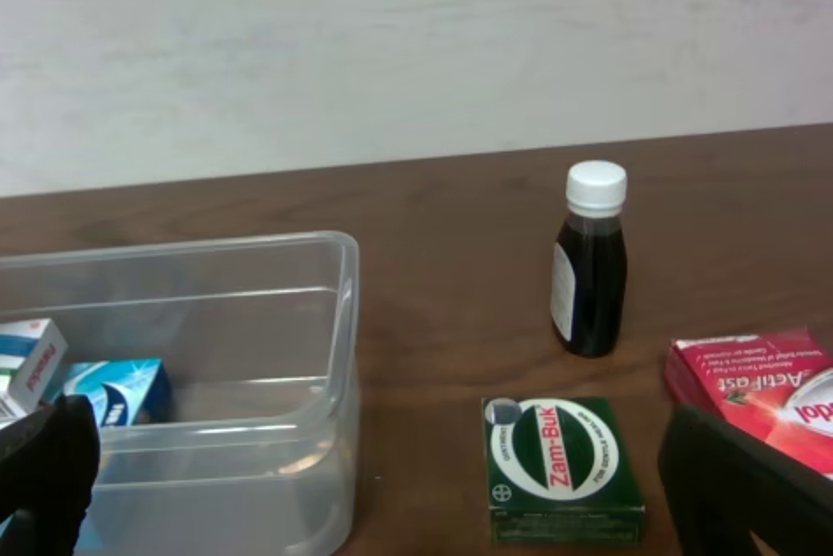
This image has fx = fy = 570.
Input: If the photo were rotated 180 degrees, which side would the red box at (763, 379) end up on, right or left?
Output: left
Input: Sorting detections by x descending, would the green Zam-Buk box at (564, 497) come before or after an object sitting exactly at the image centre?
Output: before
